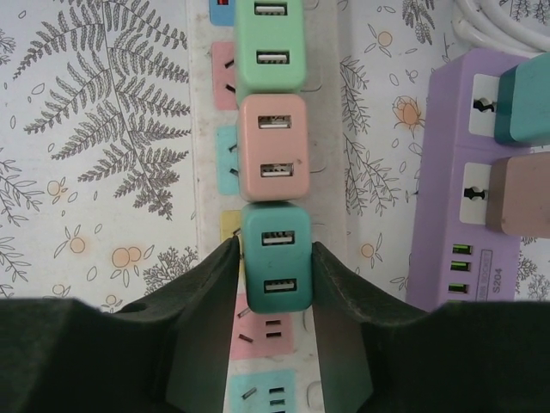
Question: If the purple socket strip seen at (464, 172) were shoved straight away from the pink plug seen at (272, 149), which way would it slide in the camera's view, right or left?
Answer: right

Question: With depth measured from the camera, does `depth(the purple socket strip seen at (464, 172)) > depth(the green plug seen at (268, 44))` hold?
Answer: yes

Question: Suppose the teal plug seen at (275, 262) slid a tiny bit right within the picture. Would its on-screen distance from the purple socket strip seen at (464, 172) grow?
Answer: no

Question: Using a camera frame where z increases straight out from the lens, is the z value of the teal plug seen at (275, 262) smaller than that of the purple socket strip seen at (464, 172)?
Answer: yes

